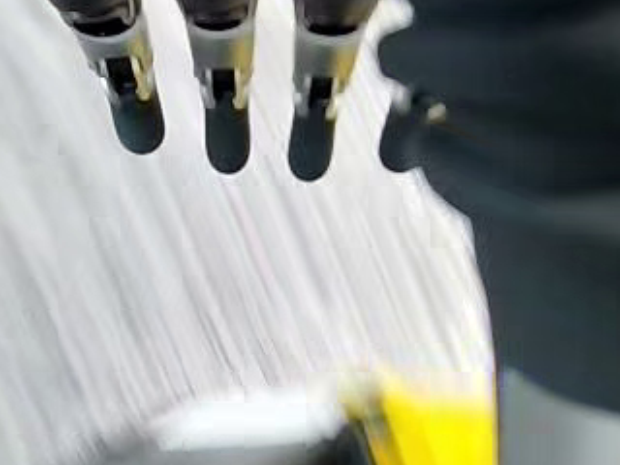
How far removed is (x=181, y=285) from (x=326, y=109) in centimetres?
57.4

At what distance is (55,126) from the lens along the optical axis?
655 millimetres

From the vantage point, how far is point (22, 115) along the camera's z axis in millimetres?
632

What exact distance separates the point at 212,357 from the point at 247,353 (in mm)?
52

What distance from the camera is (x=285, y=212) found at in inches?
33.69

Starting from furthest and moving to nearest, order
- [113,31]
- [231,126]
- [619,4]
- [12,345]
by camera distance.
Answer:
[12,345] > [231,126] > [113,31] > [619,4]

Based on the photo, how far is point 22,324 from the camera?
581mm

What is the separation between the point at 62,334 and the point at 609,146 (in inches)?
24.50

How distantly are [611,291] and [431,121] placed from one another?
0.030 m

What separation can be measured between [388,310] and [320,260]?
0.154m

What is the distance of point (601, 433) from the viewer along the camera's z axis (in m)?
0.081

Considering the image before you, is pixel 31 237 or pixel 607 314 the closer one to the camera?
pixel 607 314

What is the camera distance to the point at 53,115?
0.656m

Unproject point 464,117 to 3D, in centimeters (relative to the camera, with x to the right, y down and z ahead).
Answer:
(1.8, -1.3, 6.9)

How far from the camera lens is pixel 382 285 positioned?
3.132 ft

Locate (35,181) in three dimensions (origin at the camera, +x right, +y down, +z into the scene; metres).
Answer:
(-0.278, -0.052, 0.625)

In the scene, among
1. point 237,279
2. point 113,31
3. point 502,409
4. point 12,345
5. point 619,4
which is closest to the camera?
point 619,4

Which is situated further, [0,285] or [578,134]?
[0,285]

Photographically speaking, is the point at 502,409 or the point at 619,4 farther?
the point at 502,409

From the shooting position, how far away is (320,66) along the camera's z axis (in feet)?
0.474

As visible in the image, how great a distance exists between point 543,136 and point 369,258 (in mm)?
889

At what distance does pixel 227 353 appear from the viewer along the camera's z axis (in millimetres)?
737

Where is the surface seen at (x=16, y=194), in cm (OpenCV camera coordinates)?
(-29.0, -3.7, 60.8)
